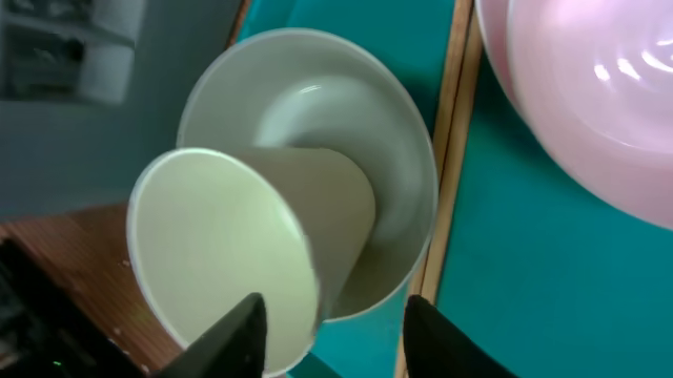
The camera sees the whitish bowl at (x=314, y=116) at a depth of 18 cm.
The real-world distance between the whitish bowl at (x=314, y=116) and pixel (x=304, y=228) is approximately 10 cm.
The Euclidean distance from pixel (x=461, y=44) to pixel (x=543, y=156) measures 6 cm.
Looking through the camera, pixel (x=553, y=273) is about 15 cm away.
